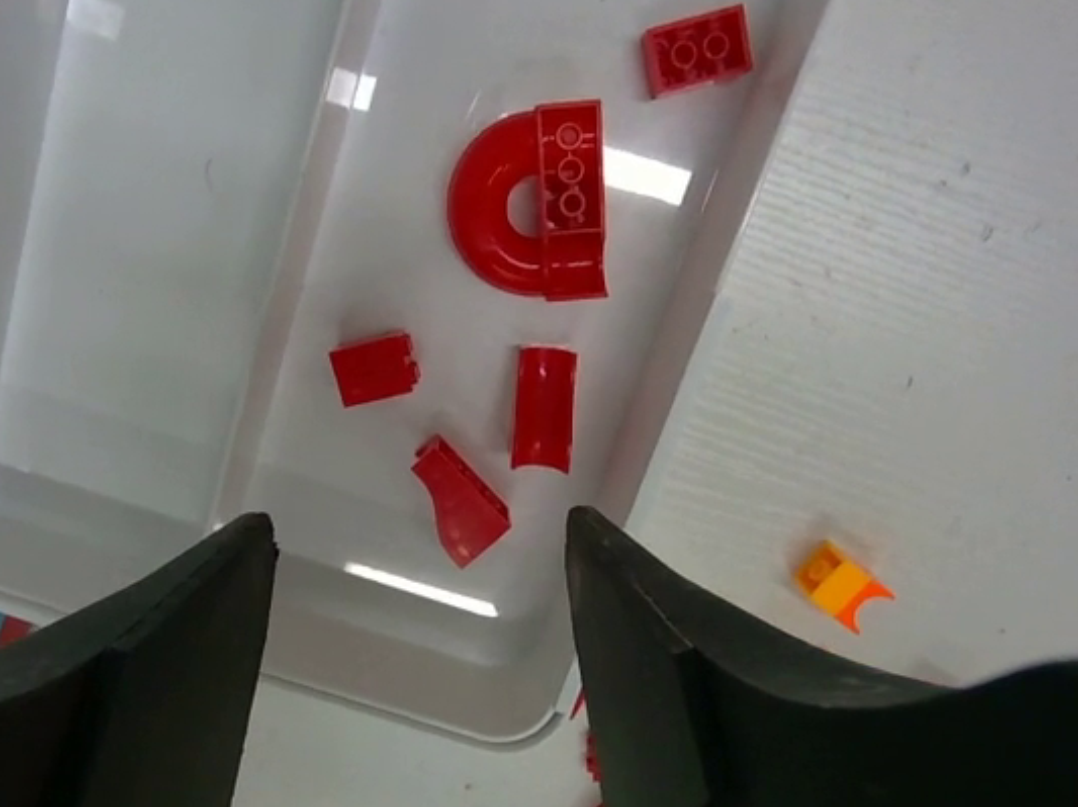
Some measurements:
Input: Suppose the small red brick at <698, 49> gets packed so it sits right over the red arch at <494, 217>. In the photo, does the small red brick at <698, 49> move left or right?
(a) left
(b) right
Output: (a)
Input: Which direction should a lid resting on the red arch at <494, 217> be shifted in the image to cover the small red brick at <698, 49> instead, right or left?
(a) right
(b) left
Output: (a)
